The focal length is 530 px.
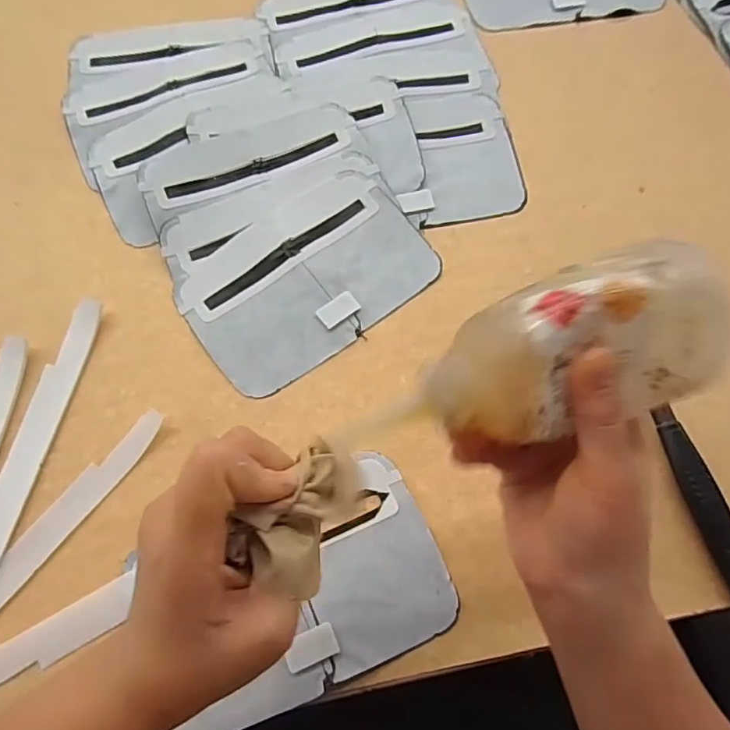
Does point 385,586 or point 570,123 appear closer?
point 385,586

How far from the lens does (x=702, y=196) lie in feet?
1.54

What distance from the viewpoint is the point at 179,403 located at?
0.38m

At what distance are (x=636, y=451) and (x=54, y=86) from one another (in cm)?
59.4

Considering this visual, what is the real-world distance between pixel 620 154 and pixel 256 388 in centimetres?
38.2

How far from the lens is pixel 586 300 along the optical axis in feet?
0.66

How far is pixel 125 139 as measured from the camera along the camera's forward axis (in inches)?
18.85

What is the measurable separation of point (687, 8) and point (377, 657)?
2.141 ft

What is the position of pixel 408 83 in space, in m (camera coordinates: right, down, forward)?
(0.037, -0.254, 0.510)

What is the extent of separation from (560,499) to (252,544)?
129 mm

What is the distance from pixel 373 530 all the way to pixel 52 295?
318mm

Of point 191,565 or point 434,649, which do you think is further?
point 434,649

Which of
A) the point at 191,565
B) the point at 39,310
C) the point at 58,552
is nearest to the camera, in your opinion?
the point at 191,565

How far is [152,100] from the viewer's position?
50.1 cm

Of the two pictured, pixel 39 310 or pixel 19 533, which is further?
pixel 39 310

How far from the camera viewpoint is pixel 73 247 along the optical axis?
44.4cm

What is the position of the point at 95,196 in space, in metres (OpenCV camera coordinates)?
(-0.238, -0.146, 0.463)

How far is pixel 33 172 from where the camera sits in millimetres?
473

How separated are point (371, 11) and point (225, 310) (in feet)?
1.15

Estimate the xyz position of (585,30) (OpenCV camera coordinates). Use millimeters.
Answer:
(207, -315, 547)

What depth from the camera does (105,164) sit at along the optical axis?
470mm

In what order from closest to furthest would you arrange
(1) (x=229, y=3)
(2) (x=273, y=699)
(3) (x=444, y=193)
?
(2) (x=273, y=699), (3) (x=444, y=193), (1) (x=229, y=3)

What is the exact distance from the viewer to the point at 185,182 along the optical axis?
45.6cm
